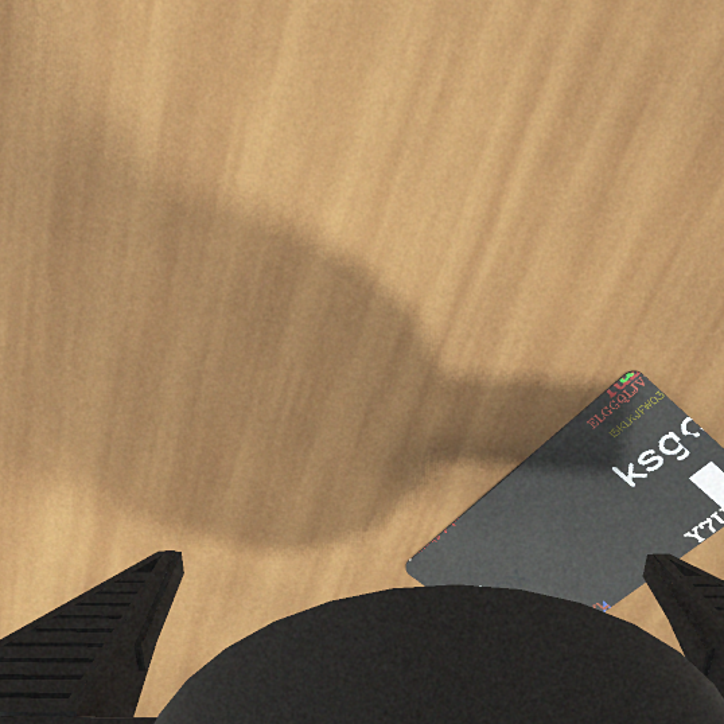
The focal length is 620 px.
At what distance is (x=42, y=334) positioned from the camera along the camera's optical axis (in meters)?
0.159

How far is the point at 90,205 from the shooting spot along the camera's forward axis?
145mm

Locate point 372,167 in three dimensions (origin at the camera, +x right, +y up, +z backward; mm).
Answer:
(2, 44, -138)

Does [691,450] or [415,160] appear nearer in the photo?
[415,160]

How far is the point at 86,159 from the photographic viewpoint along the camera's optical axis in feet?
0.462

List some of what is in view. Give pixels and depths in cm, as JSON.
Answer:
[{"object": "card", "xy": [592, 503], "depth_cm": 16.8}]

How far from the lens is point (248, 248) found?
5.78 inches

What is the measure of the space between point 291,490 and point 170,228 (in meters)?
0.077

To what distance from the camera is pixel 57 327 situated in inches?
6.21

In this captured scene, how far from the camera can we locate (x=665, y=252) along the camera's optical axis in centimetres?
14.1

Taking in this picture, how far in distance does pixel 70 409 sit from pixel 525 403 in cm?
12.1

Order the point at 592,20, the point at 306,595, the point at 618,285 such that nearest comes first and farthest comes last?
1. the point at 592,20
2. the point at 618,285
3. the point at 306,595

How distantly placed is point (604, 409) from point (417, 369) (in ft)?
0.159

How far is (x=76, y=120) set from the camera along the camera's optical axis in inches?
5.42

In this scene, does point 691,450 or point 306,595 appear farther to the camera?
point 306,595

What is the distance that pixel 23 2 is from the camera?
0.424ft

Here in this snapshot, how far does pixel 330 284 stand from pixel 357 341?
0.052 ft

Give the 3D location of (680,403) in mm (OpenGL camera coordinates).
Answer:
(80, -10, -156)
